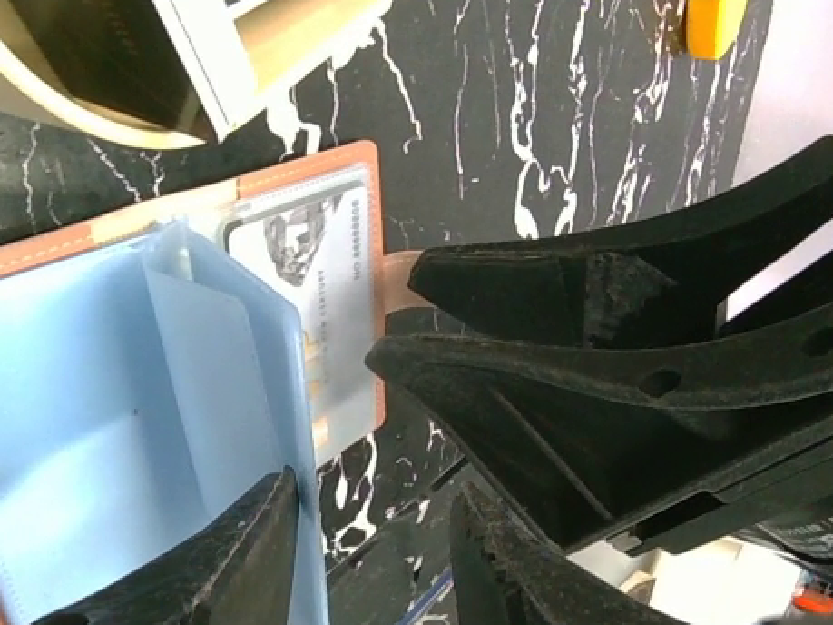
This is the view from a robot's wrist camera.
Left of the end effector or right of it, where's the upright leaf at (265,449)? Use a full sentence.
With the gripper as reference, the upright leaf at (265,449) sits to the left.
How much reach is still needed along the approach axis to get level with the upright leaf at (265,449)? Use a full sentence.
To be level with the upright leaf at (265,449), the gripper must still advance 8 mm.
